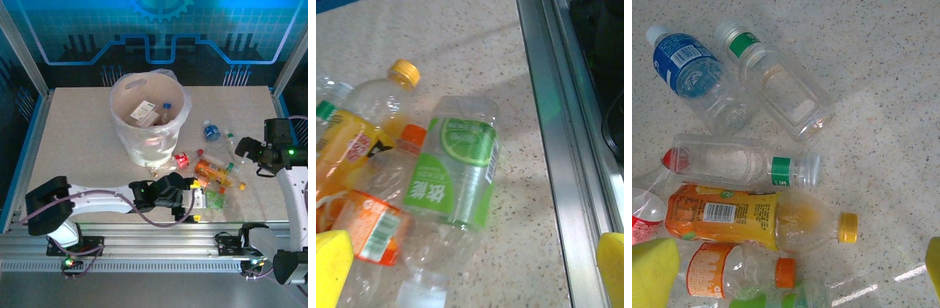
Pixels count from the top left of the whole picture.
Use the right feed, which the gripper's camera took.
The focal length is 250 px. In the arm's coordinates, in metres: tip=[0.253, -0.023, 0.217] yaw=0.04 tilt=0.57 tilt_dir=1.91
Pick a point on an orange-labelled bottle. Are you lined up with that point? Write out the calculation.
Orange-labelled bottle: pixel (739, 221)
Where the gripper would land: (834, 200)
Gap right in the image ≈ -0.093 m
Gap up in the image ≈ -0.016 m
Image right, in the arm's axes = (cos(yaw), sin(yaw)) = (cos(0.04), sin(0.04)) = (0.999, 0.040)
Image up, in the arm's axes = (-sin(yaw), cos(yaw)) = (-0.040, 0.999)
Move = gap right × image right + gap up × image up = -0.093 × (0.999, 0.040) + (-0.016) × (-0.040, 0.999) = (-0.092, -0.020) m
Target = tip + move = (0.253, -0.023) + (-0.092, -0.020) = (0.161, -0.043) m
Length of the move = √((-0.092)² + (-0.020)²) = 0.094 m
Lined up (within 0.02 m)? 0.094 ≥ 0.02, so no
